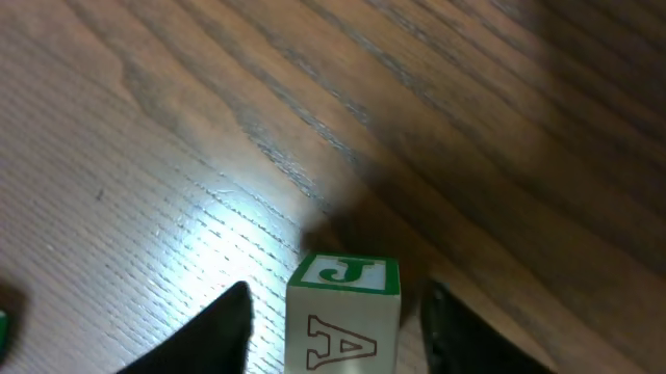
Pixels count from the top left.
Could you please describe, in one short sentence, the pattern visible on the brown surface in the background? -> The surface has streaky wood grain lines running diagonally across it.
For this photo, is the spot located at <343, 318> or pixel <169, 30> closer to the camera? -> the spot located at <343, 318>
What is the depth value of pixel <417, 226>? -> around 0.111 meters
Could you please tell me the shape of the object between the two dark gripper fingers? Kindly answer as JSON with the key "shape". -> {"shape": "cube"}
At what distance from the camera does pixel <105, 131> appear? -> around 0.122 meters
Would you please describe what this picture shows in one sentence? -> A block with the letters J and A on its visible faces sits between two dark, blurry gripper fingers above a brown wooden surface.
